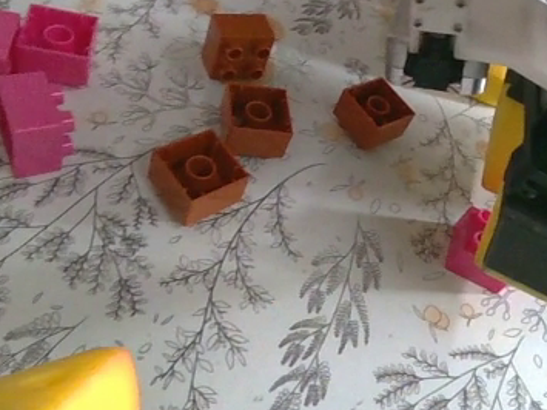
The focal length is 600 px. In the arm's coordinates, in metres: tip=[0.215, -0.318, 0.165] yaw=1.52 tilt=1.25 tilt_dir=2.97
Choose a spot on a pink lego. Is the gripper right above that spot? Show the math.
Pink lego: at (34, 128)
Spot straight below the gripper: below the image
Offset right in the image ≈ -0.098 m
Offset up in the image ≈ 0.132 m
Image right, in the arm's axes = (cos(yaw), sin(yaw)) = (cos(1.52), sin(1.52)) = (0.051, 0.999)
Image up, in the arm's axes = (-sin(yaw), cos(yaw)) = (-0.999, 0.051)
Move = offset right × image right + offset up × image up = -0.098 × (0.051, 0.999) + 0.132 × (-0.999, 0.051) = (-0.137, -0.091) m
New position = tip + move = (0.215, -0.318) + (-0.137, -0.091) = (0.078, -0.409) m
Length of the move = √((-0.137)² + (-0.091)²) = 0.164 m
Lined up (within 0.02 m)? 0.164 ≥ 0.02, so no
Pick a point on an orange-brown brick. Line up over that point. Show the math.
Orange-brown brick: at (241, 40)
Spot straight below the gripper: below the image
Offset right in the image ≈ -0.025 m
Offset up in the image ≈ 0.225 m
Image right, in the arm's axes = (cos(yaw), sin(yaw)) = (cos(1.52), sin(1.52)) = (0.051, 0.999)
Image up, in the arm's axes = (-sin(yaw), cos(yaw)) = (-0.999, 0.051)
Move = offset right × image right + offset up × image up = -0.025 × (0.051, 0.999) + 0.225 × (-0.999, 0.051) = (-0.226, -0.014) m
New position = tip + move = (0.215, -0.318) + (-0.226, -0.014) = (-0.011, -0.332) m
Length of the move = √((-0.226)² + (-0.014)²) = 0.226 m
Lined up before the move (within 0.02 m)? 0.226 ≥ 0.02, so no
